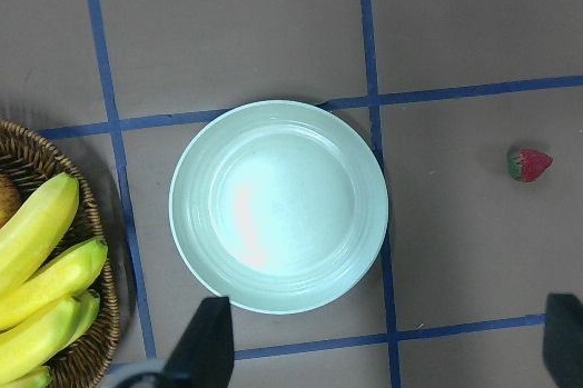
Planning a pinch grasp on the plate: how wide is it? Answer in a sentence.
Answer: It measures about 19.6 centimetres.
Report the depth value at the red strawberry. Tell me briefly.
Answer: Estimated at 47.5 centimetres.
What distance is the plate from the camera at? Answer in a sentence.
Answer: Its depth is about 48.6 centimetres.
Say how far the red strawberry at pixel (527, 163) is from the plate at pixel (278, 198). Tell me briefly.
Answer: Looks like 23.1 centimetres.
